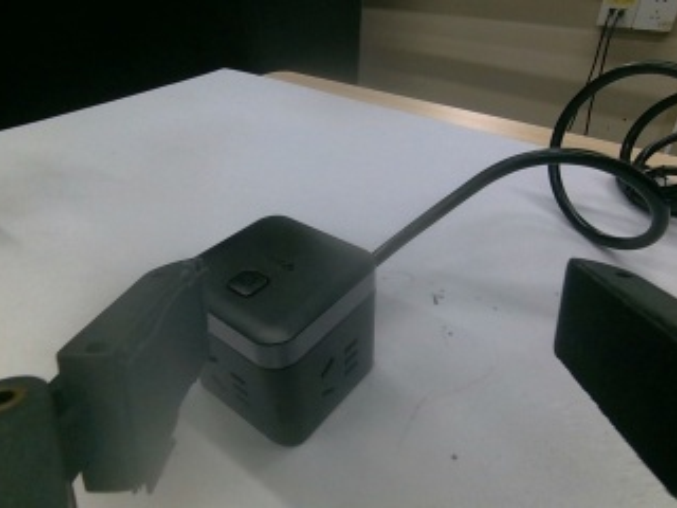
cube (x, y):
<288, 322>
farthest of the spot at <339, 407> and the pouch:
Pouch not found
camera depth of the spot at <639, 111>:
126.0 cm
